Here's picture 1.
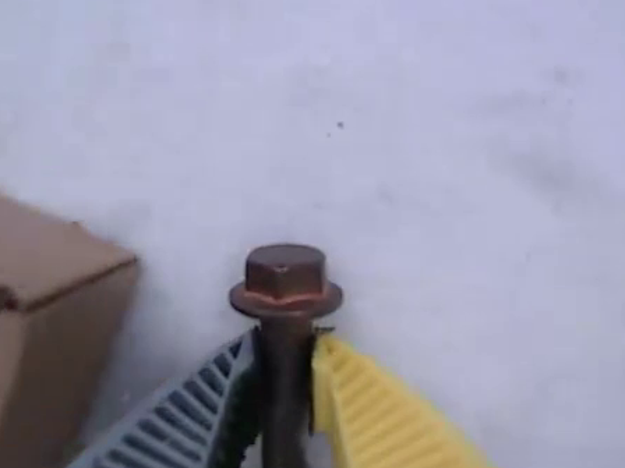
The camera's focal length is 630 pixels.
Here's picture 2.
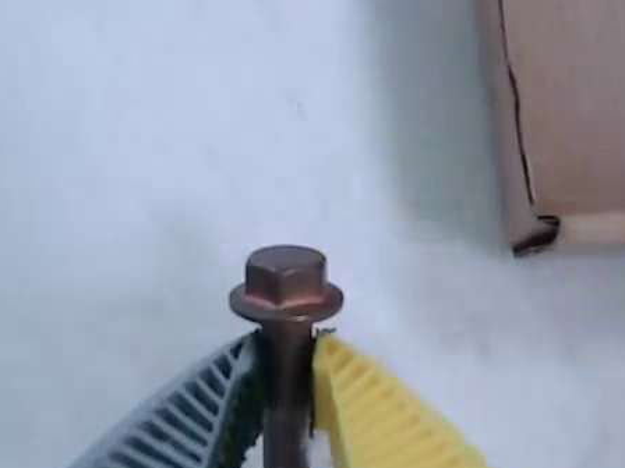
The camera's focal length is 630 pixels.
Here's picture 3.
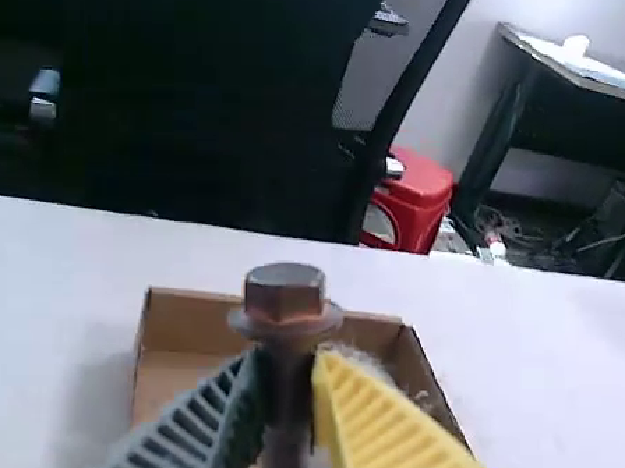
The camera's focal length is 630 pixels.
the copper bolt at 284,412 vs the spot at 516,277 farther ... spot at 516,277
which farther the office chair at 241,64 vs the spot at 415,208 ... spot at 415,208
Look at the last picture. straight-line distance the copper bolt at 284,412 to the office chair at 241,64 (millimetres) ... 666
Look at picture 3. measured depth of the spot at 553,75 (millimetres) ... 1729
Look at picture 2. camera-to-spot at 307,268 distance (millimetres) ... 115
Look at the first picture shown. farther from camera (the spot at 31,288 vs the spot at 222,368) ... spot at 222,368
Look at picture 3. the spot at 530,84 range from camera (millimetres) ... 1731
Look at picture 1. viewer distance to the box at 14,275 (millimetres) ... 96
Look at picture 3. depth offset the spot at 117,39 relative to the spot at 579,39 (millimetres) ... -1059
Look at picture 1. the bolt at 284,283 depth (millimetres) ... 112
